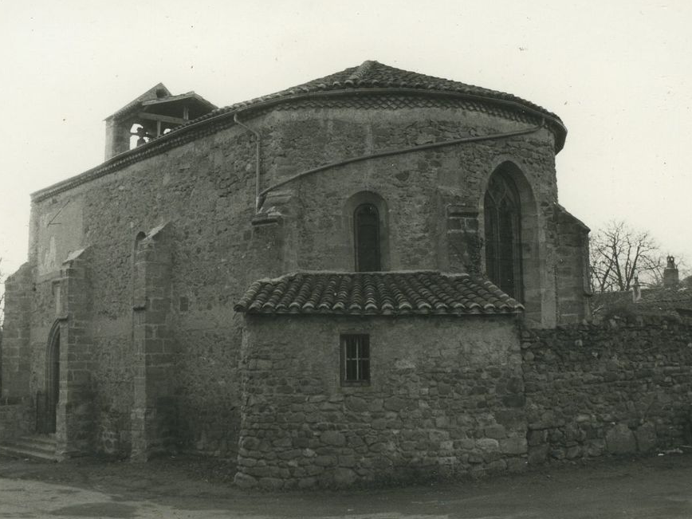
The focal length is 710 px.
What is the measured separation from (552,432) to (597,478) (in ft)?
4.13

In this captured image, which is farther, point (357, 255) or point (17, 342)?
point (17, 342)

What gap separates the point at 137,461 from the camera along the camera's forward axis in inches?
656

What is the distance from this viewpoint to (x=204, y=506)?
11.8 metres

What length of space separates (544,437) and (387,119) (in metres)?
7.05

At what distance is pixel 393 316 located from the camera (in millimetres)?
12515

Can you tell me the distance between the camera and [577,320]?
1641 cm

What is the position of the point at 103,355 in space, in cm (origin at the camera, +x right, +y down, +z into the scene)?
(-688, 273, 2025)

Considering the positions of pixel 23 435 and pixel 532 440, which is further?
pixel 23 435

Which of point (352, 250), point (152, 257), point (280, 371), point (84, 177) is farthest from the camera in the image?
point (84, 177)

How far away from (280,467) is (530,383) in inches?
188

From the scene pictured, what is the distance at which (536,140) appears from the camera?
16.5 m

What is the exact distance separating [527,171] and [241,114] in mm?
6544

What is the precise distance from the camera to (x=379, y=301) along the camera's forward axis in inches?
501

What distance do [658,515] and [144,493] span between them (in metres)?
9.16

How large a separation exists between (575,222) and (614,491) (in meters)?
7.21

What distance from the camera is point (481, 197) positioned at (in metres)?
15.2

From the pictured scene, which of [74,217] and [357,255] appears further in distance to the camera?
[74,217]

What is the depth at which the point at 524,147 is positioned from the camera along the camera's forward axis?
16.2m

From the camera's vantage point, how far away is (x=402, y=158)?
48.8ft

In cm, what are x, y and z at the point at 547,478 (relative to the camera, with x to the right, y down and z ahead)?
(345, 375, 1221)

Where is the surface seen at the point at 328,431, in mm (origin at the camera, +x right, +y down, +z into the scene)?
(-307, 2946, 12217)

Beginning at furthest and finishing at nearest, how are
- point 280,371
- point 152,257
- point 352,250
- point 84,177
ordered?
1. point 84,177
2. point 152,257
3. point 352,250
4. point 280,371
